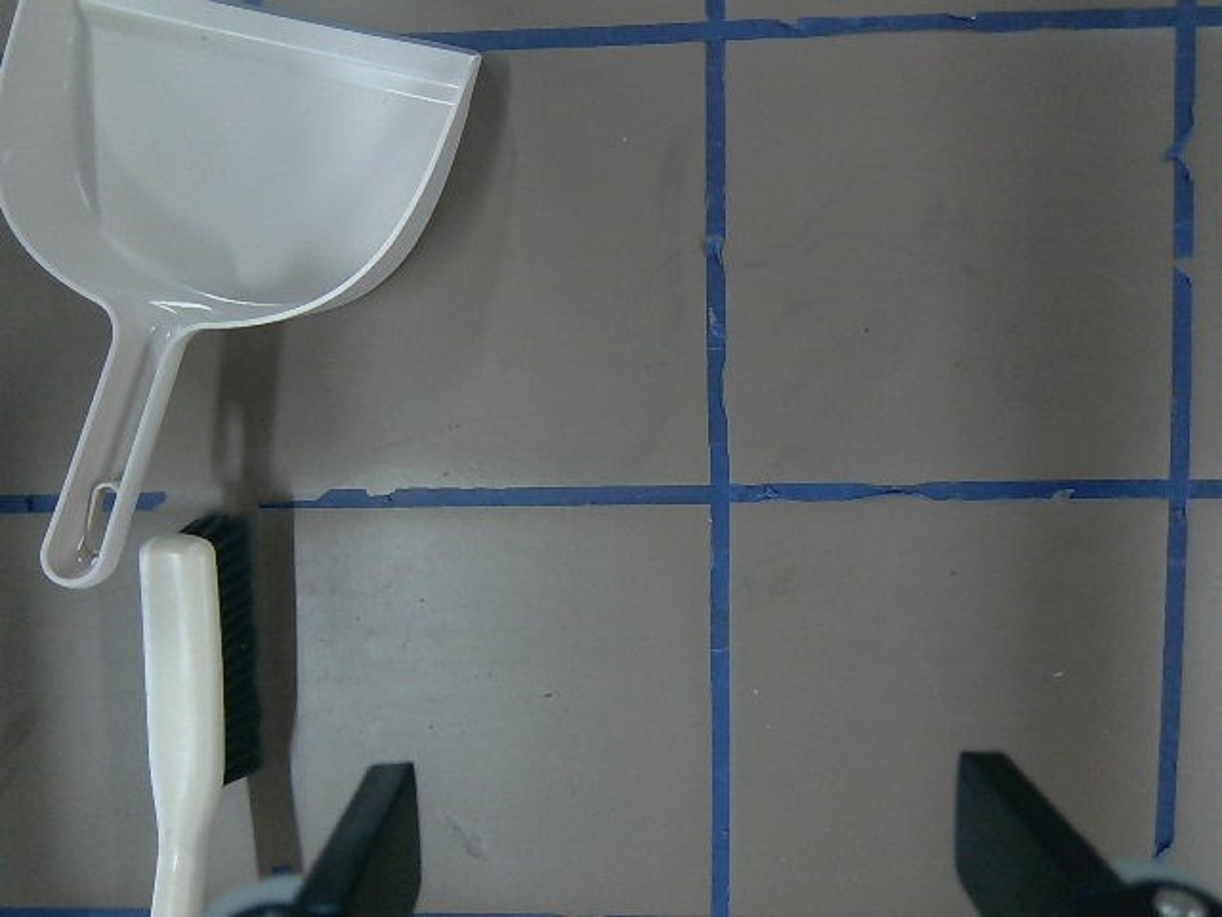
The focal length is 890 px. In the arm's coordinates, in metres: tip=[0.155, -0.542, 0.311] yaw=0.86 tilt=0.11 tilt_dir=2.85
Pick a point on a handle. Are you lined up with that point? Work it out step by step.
Handle: pixel (83, 545)
Going straight down, the gripper lands at: (668, 562)
Offset right in the image ≈ -0.266 m
Offset up in the image ≈ 0.021 m
Image right, in the arm's axes = (cos(yaw), sin(yaw)) = (cos(0.86), sin(0.86)) = (0.652, 0.758)
Image up, in the arm's axes = (-sin(yaw), cos(yaw)) = (-0.758, 0.652)
Move = offset right × image right + offset up × image up = -0.266 × (0.652, 0.758) + 0.021 × (-0.758, 0.652) = (-0.189, -0.188) m
New position = tip + move = (0.155, -0.542) + (-0.189, -0.188) = (-0.034, -0.730) m
Distance to move = √((-0.189)² + (-0.188)²) = 0.267 m
Lined up (within 0.02 m)? 0.267 ≥ 0.02, so no
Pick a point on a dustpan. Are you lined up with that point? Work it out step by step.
Dustpan: pixel (218, 167)
Going straight down, the gripper lands at: (668, 562)
Offset right in the image ≈ -0.233 m
Offset up in the image ≈ 0.214 m
Image right, in the arm's axes = (cos(yaw), sin(yaw)) = (cos(0.86), sin(0.86)) = (0.652, 0.758)
Image up, in the arm's axes = (-sin(yaw), cos(yaw)) = (-0.758, 0.652)
Move = offset right × image right + offset up × image up = -0.233 × (0.652, 0.758) + 0.214 × (-0.758, 0.652) = (-0.314, -0.037) m
New position = tip + move = (0.155, -0.542) + (-0.314, -0.037) = (-0.159, -0.579) m
Distance to move = √((-0.314)² + (-0.037)²) = 0.316 m
Lined up (within 0.02 m)? 0.316 ≥ 0.02, so no
